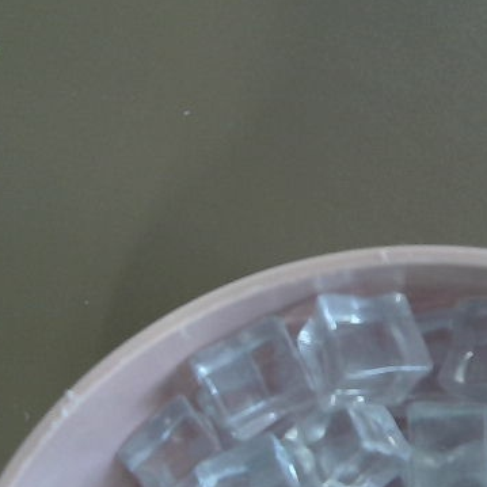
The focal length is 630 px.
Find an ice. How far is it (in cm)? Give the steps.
Position in the image: (251, 375)
Opposite edges: (201, 405), (299, 357)
Size in pixels = √((299 - 201)² + (405 - 357)²) = 109 px
Real size ≈ 2.7 cm
Depth = focal length · real size / size in pixels = 630 · 2.7 / 109 = 15.6 cm
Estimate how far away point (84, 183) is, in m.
0.229
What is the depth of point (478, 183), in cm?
21.7
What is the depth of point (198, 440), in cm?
15.7
